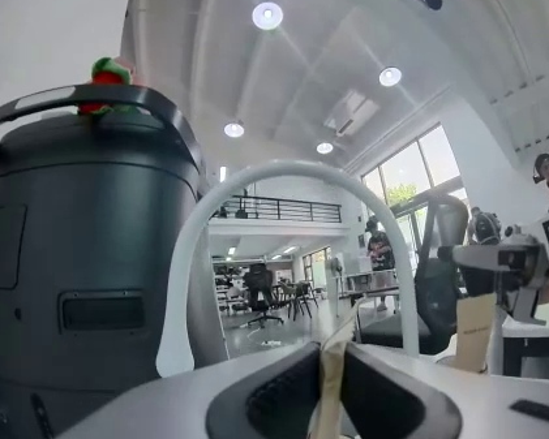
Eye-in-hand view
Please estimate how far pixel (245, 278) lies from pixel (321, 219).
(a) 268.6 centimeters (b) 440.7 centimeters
(b)
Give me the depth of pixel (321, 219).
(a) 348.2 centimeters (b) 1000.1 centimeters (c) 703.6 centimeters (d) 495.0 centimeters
(c)
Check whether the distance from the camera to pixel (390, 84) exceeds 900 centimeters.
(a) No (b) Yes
(a)
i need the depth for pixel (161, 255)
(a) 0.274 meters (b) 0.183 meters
(a)
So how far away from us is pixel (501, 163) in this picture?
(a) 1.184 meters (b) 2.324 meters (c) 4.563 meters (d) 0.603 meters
(b)
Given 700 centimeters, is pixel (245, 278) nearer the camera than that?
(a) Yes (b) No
(a)
